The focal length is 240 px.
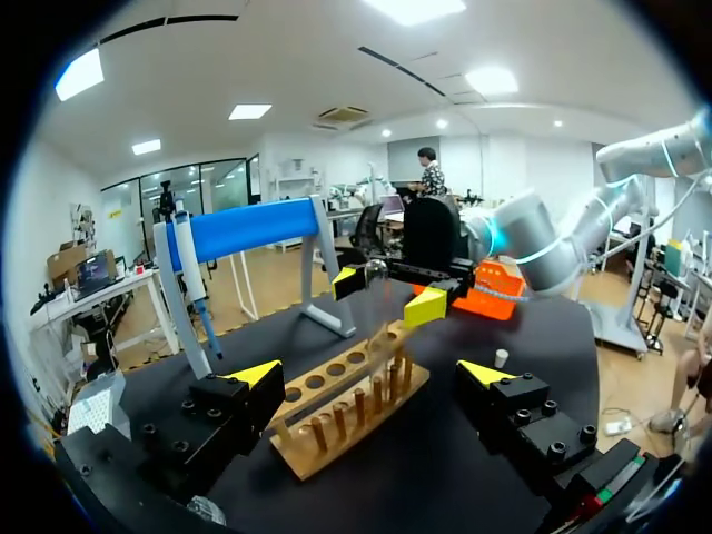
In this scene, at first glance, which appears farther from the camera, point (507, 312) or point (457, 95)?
point (457, 95)

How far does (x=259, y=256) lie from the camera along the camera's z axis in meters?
4.232

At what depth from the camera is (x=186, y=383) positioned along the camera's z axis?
0.988 ft

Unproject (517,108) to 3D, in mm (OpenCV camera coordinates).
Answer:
(2308, -2628, 2364)

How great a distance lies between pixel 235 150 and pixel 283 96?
9.372 feet

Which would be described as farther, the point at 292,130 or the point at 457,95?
the point at 292,130

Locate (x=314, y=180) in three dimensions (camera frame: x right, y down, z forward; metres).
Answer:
(-1.173, -2.145, 4.768)

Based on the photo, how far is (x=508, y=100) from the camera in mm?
2315

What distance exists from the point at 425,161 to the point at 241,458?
128.02 inches

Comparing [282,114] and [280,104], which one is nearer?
[280,104]

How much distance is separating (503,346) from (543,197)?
16.116ft

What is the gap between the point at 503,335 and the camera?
1.386 feet

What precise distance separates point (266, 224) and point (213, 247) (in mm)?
96

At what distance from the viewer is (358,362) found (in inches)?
11.16

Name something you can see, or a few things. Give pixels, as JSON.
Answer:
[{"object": "rack", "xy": [344, 406]}]

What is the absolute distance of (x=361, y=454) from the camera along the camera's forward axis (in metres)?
0.223

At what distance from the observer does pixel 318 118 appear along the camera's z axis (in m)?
3.598

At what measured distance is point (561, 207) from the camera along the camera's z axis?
3.383 metres
